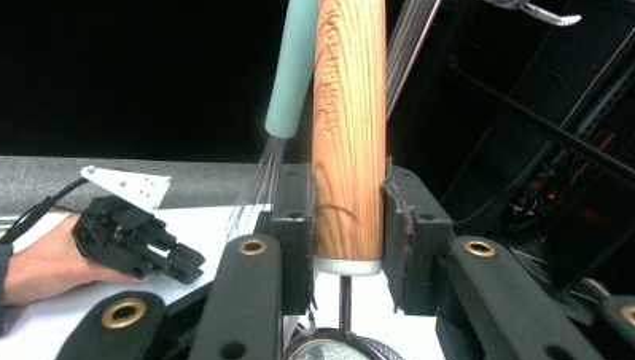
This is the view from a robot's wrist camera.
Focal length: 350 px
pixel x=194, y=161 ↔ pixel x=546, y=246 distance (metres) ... 1.8
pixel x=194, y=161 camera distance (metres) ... 1.4
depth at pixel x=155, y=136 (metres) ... 1.3
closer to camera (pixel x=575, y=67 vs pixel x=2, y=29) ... pixel x=2, y=29
